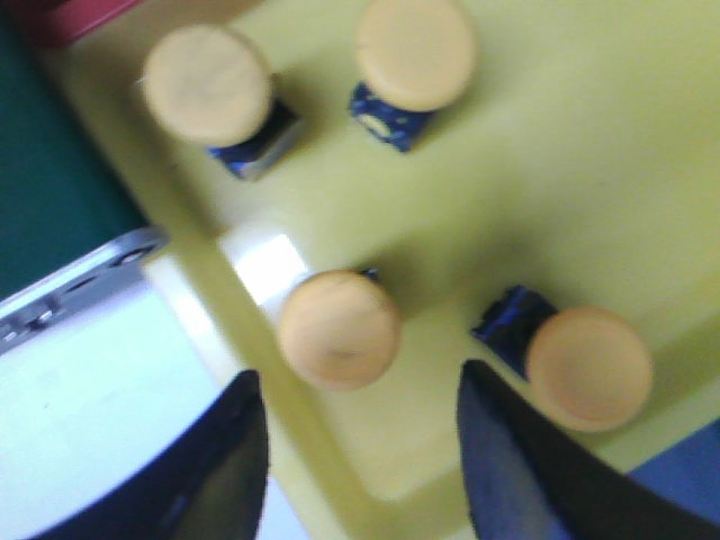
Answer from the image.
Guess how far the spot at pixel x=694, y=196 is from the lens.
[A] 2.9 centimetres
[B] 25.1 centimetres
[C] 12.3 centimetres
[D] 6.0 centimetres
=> B
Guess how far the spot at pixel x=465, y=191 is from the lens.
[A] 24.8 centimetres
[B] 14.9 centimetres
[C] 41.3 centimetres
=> A
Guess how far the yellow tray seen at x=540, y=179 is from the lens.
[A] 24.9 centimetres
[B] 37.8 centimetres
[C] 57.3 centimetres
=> A
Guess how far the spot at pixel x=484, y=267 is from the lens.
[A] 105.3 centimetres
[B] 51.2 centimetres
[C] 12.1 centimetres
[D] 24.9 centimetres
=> D
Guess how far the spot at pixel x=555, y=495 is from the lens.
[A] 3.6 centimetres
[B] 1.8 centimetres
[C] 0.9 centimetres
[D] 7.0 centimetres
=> D
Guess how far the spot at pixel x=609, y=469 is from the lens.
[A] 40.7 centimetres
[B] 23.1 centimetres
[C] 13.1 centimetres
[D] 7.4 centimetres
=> D
